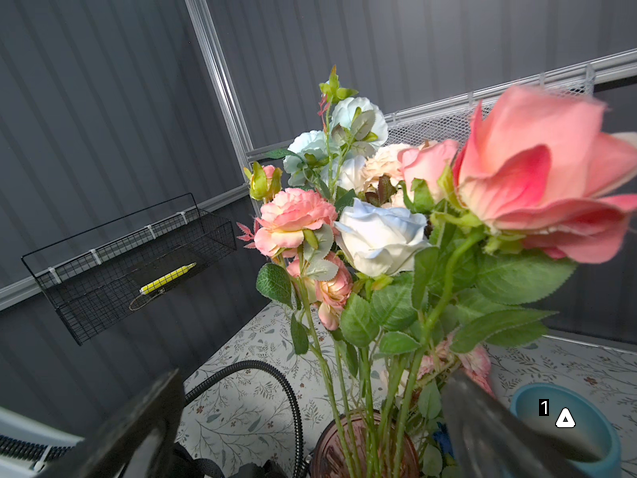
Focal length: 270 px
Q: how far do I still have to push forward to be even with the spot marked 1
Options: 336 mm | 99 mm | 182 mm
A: 99 mm
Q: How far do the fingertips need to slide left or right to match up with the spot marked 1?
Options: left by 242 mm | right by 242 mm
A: right by 242 mm
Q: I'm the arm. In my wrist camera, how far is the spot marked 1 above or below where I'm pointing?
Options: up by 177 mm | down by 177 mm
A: down by 177 mm
